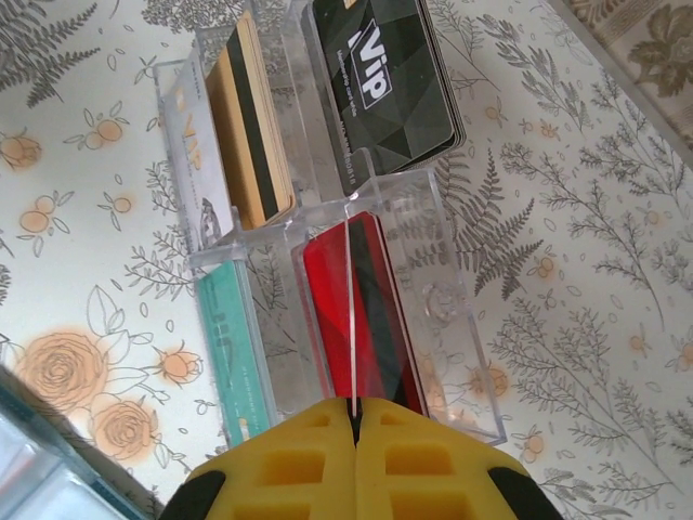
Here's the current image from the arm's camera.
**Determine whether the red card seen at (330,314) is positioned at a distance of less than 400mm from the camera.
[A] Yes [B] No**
A

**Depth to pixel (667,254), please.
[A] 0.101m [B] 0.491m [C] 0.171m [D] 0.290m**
D

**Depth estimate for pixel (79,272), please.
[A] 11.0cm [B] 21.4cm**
B

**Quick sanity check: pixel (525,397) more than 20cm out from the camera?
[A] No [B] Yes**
B

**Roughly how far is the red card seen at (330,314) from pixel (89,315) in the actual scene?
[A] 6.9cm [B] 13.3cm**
B

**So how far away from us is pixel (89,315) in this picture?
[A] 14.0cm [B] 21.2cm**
B

